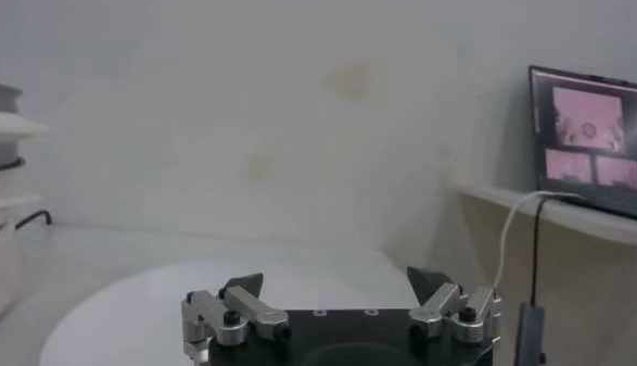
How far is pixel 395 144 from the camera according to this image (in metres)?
0.704

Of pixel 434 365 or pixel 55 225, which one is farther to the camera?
pixel 55 225

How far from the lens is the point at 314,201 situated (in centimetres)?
69.2

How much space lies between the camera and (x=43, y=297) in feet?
1.287

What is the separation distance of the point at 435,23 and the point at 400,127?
205 mm

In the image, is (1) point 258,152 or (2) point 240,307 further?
(1) point 258,152

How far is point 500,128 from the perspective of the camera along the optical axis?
0.737 m

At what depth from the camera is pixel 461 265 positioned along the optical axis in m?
0.761

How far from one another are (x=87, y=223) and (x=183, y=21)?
39.5 cm

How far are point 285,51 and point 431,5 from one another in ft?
0.947

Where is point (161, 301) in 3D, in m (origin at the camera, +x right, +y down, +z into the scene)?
(-0.176, 0.133, 0.396)

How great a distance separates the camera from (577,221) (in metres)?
0.441

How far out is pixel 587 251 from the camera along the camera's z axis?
0.767 metres

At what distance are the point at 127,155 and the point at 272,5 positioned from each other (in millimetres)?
367

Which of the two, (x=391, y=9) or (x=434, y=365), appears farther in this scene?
(x=391, y=9)

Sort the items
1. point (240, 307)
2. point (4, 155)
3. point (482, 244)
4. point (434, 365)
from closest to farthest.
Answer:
point (434, 365) < point (240, 307) < point (4, 155) < point (482, 244)

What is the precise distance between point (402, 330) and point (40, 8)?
2.506 ft

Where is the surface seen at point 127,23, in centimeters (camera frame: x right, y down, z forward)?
(-32.9, -27.4, 62.1)

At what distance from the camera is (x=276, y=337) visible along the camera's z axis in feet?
0.467

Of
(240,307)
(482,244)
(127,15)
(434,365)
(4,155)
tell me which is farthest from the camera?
(482,244)

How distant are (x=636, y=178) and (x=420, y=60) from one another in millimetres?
477

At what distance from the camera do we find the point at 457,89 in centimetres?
71.0

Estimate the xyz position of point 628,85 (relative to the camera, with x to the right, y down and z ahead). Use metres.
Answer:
(0.647, -0.203, 0.741)
